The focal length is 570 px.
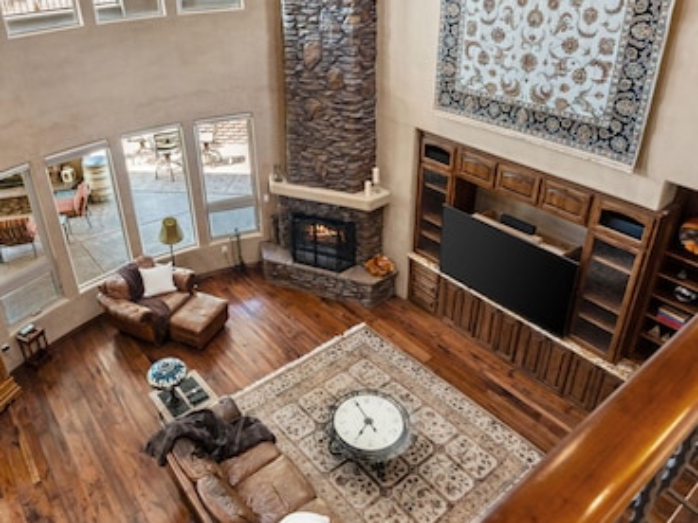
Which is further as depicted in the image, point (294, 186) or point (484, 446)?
point (294, 186)

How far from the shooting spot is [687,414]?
0.81m

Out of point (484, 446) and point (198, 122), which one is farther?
point (198, 122)

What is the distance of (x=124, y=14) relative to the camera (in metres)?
6.17

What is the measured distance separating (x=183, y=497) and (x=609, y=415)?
497cm

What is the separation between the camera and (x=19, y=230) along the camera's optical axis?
6.45 meters

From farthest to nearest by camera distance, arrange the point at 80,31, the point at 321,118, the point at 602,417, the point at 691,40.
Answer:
1. the point at 321,118
2. the point at 80,31
3. the point at 691,40
4. the point at 602,417

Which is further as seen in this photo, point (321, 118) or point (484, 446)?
point (321, 118)

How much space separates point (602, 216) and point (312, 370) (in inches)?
136

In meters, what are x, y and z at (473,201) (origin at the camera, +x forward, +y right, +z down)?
(6.80, 1.44, -0.73)

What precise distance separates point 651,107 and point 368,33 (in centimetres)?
314

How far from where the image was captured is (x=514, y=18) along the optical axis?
5238mm

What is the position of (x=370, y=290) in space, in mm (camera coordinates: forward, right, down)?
(7603, 259, 358)

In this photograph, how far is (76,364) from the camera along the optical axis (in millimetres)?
6692

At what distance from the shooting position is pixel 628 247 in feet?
17.5

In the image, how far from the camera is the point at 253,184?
7990mm

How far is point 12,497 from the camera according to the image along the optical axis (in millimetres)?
5204

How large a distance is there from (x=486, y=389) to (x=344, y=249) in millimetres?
2519

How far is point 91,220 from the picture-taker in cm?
808

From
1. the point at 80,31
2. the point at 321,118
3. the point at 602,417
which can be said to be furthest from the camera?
the point at 321,118

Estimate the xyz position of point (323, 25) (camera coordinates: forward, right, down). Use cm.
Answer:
(650, -31, -281)

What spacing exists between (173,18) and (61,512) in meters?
5.27

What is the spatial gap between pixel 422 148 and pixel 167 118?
3161 mm
